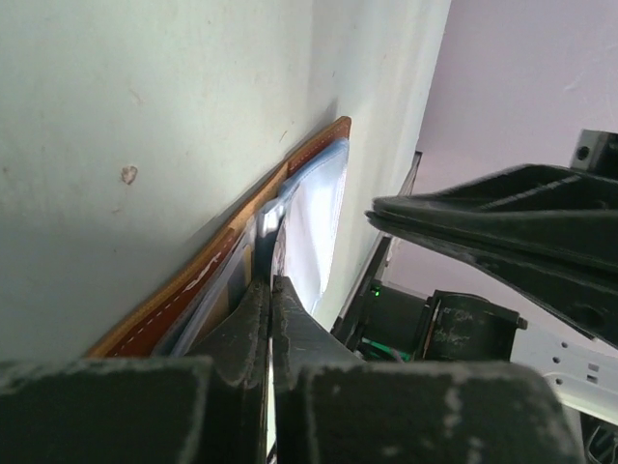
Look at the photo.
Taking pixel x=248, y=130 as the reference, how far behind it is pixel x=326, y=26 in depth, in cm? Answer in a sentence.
Along the optical axis, pixel x=326, y=26 is offset behind pixel x=248, y=130 by 3.3 cm.
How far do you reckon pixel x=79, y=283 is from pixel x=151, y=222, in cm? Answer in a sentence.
Going straight from pixel x=79, y=283 to pixel x=151, y=222 covers 2.0 cm.
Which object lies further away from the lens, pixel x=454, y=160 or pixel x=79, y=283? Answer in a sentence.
When pixel x=454, y=160 and pixel x=79, y=283 are compared by camera distance, the farther is pixel x=454, y=160.
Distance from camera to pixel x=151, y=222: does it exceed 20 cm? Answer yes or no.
no
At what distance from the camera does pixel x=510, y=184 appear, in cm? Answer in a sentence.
The camera is separated from pixel x=510, y=184 by 18.7 cm.
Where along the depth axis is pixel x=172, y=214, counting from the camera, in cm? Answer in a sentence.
The scene depth at pixel x=172, y=214 is 9.4 cm.
